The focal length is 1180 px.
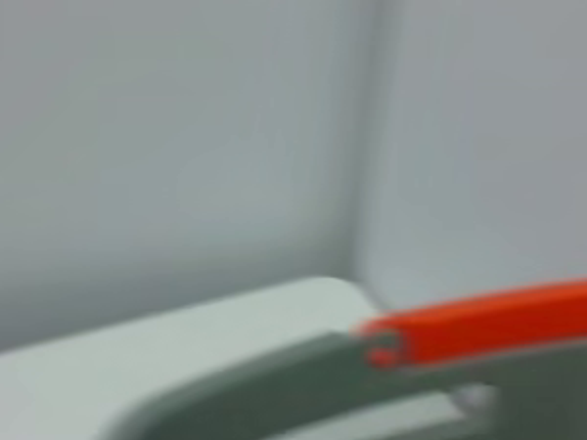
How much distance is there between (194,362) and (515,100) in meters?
0.237

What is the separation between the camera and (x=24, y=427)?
646 mm

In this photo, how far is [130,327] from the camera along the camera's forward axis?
2.364ft

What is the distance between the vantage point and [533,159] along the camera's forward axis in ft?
2.069

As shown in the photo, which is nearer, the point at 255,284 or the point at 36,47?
the point at 36,47

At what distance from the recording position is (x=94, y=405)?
66.2 centimetres

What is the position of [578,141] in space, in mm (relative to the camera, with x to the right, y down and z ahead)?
(140, -38, 597)

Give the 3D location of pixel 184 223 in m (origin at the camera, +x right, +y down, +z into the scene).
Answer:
(-0.069, 0.002, 0.756)

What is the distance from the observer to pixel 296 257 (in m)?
0.813

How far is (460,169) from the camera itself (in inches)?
27.25

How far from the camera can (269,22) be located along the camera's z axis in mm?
691

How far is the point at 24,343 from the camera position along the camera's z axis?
75.2cm

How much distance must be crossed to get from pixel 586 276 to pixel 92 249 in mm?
300

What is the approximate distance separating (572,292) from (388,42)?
280 mm

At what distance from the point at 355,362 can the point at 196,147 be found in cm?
31.8

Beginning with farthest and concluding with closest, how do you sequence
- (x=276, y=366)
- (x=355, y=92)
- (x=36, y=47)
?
(x=355, y=92), (x=36, y=47), (x=276, y=366)

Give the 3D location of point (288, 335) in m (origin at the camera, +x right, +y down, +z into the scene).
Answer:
(-0.003, 0.071, 0.727)

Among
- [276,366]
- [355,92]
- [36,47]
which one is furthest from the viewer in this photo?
[355,92]

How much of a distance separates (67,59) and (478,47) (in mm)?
226

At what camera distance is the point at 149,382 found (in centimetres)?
68.1

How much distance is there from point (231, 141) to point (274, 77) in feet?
0.162

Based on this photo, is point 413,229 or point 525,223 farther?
point 413,229

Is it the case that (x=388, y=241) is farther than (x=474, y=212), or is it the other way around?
(x=388, y=241)
